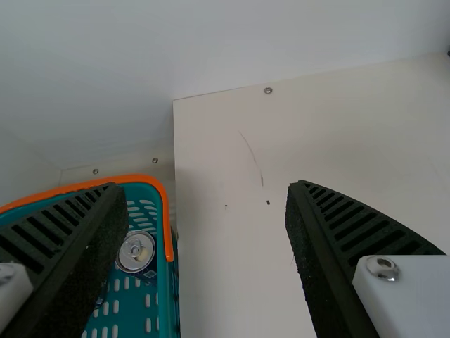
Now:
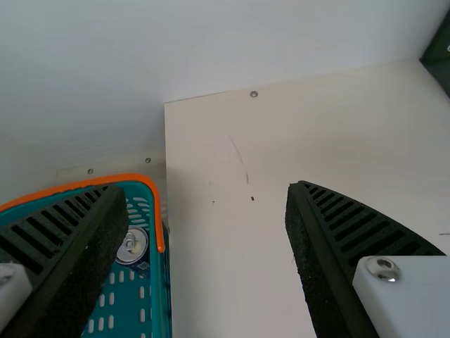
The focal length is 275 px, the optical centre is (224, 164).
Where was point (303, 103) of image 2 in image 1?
[321, 101]
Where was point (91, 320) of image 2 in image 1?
[94, 328]
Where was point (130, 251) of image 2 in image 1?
[136, 258]
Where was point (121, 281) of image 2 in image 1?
[126, 288]
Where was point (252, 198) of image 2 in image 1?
[268, 202]
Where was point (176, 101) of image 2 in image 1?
[186, 98]
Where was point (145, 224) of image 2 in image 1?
[152, 228]
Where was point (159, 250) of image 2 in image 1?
[168, 259]
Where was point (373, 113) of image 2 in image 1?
[398, 111]
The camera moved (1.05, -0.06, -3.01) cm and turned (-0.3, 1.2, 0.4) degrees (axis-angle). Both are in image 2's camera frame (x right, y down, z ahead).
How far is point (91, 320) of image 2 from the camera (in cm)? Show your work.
Match in image 1: (94, 328)
Lens distortion: small
With the camera's turn undone = (94, 328) rotated by (0.3, -1.2, -0.4) degrees = (88, 329)
Shift in y = 329 - 320 = 9 px, too small to triangulate
Depth by eye ≈ 47.2 cm
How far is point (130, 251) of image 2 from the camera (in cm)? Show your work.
Match in image 1: (136, 258)
Lens distortion: small
With the camera's turn undone = (136, 258) rotated by (0.3, -1.2, -0.4) degrees = (130, 258)
Shift in y = 258 - 251 = 7 px, too small to triangulate
Depth by eye ≈ 37.1 cm
